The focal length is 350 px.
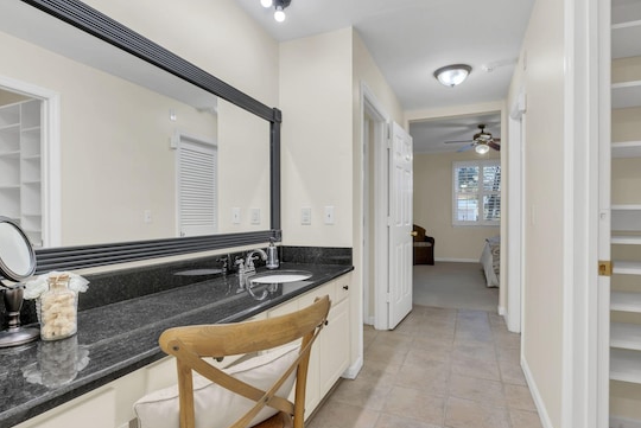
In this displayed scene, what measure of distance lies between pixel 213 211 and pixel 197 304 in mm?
750

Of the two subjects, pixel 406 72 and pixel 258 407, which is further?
pixel 406 72

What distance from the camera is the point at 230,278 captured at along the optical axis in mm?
2034

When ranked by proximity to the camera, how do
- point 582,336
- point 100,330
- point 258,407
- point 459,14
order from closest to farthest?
1. point 258,407
2. point 100,330
3. point 582,336
4. point 459,14

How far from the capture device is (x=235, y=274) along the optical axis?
84.1 inches

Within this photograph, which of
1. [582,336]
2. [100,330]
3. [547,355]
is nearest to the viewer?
[100,330]

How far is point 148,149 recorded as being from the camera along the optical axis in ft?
5.35

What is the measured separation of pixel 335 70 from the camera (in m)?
2.49

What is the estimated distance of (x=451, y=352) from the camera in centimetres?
292

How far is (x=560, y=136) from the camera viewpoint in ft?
5.19

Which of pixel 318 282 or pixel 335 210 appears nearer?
pixel 318 282

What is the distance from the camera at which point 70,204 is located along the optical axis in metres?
1.30

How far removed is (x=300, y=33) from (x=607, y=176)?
2067mm

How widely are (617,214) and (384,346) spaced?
1986 mm

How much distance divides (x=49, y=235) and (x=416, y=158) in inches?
317

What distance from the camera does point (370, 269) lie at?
366 cm

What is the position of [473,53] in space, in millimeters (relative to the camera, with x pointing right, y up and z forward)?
(1273, 1337, 2953)

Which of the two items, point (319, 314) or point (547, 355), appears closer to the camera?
point (319, 314)

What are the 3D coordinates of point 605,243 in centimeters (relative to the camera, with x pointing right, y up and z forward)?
(114, -12, 141)

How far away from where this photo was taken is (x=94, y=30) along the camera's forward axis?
137cm

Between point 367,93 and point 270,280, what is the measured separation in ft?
5.47

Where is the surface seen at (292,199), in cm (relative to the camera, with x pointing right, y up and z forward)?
(-21, 11, 262)

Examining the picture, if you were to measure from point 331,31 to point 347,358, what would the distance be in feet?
7.46
